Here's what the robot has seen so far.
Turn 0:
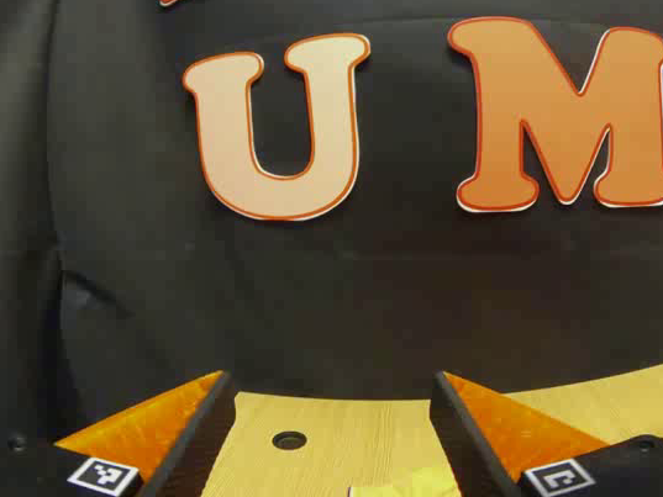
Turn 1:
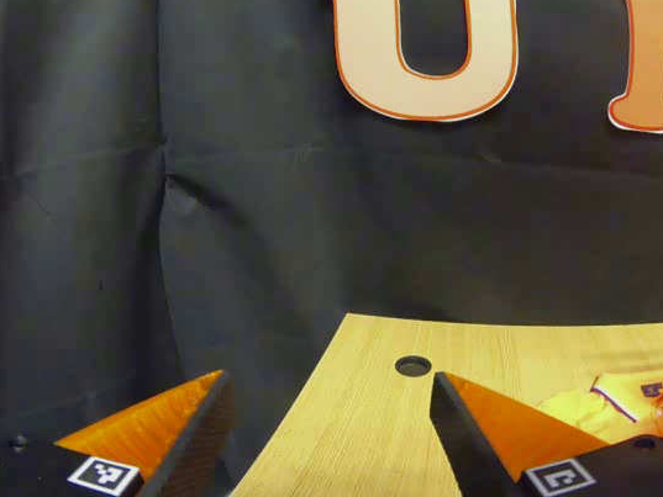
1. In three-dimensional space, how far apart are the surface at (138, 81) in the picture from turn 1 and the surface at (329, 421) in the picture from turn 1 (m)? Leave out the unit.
0.636
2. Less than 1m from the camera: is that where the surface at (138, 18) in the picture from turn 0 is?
Yes.
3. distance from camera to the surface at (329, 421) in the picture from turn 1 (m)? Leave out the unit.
0.483
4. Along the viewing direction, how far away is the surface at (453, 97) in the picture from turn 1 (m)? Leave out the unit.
0.533
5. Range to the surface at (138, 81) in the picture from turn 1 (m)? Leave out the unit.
0.522
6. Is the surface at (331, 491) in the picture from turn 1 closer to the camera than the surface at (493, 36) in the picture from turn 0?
Yes.
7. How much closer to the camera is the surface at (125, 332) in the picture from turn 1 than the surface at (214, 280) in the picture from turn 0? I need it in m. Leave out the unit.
0.131
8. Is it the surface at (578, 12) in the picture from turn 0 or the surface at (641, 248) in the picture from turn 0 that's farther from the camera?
surface at (641, 248) in the picture from turn 0
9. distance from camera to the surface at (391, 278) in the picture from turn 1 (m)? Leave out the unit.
0.721
